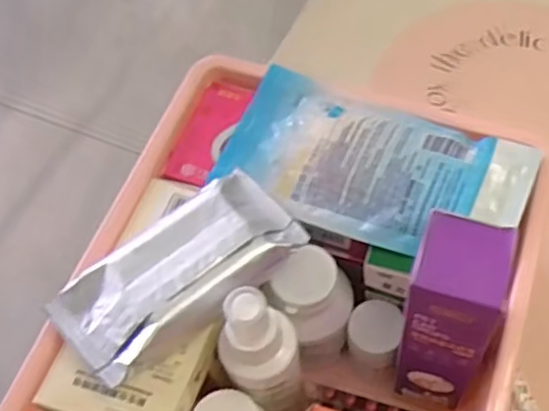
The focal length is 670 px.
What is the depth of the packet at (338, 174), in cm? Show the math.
Endpoints: (235, 127), (472, 207)
Real size: about 14.7 cm
Size in the image = sqrt((472 - 235)^2 + (207 - 127)^2) = 250 px
Depth = focal length * real size / size in the image = 670 * 14.7 / 250 = 39.4 cm
